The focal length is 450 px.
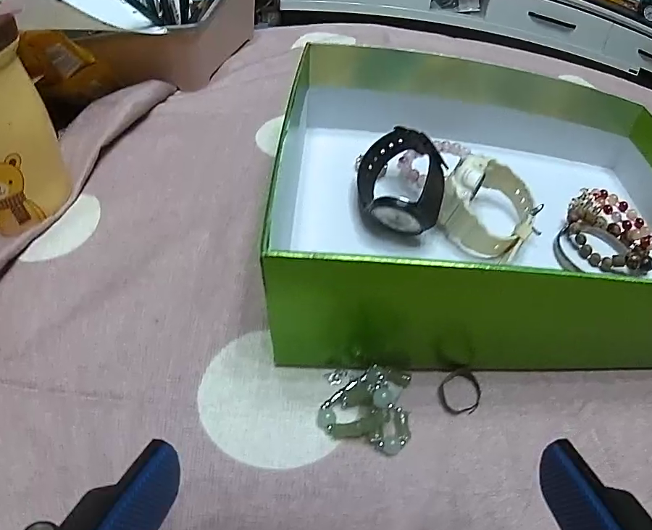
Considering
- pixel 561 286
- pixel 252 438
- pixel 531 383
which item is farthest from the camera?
pixel 531 383

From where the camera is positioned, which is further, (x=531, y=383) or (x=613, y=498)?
(x=531, y=383)

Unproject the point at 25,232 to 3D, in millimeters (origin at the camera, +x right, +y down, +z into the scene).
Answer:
(-198, -27, 245)

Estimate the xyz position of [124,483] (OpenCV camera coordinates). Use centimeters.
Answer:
(-4.7, 4.7, 8.4)

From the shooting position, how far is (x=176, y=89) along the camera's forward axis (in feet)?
1.266

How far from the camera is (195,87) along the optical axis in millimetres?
387

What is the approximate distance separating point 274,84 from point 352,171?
6.18 inches

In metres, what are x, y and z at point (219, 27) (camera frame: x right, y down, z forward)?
(-0.107, -0.236, 0.387)

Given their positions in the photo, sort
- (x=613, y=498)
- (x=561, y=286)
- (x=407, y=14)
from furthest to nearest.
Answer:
(x=407, y=14) → (x=561, y=286) → (x=613, y=498)

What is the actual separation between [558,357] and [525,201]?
11.2 cm

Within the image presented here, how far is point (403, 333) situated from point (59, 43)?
0.338 metres

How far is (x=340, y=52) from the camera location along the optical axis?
0.937 feet

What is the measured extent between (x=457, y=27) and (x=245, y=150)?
1.765 metres

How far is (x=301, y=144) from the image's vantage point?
0.296m

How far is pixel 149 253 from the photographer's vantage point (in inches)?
9.69

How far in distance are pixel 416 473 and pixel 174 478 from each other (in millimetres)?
107

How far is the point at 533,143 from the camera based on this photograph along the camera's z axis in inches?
12.88

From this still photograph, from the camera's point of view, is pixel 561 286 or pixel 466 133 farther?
pixel 466 133

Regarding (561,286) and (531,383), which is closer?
(561,286)

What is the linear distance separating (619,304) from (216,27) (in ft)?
1.324

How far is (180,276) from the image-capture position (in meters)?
0.235

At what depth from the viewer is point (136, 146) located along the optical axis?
321mm

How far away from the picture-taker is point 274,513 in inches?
6.13
